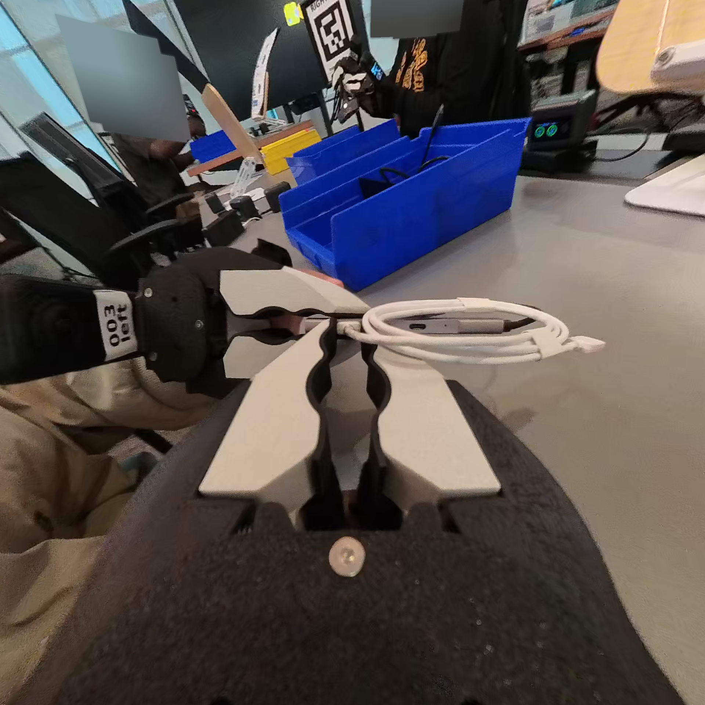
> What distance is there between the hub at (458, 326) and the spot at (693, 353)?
~7.7 inches.
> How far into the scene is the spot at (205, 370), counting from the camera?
~7.3 inches.
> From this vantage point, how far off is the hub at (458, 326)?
~5.1 inches.
